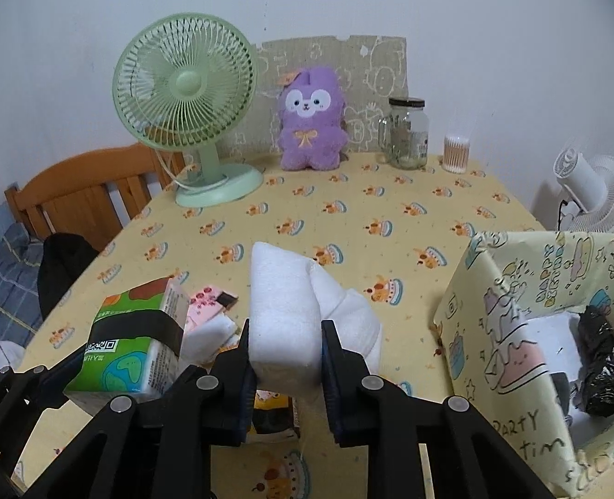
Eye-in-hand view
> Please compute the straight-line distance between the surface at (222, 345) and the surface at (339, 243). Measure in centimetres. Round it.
Close to 18 cm.
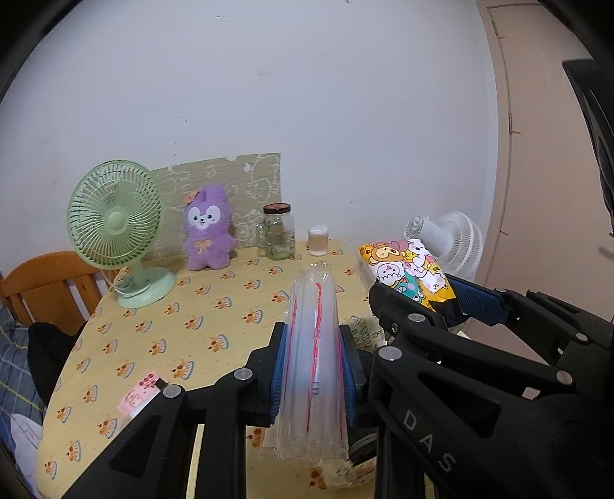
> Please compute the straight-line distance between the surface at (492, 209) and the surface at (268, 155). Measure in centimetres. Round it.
Close to 110 cm.
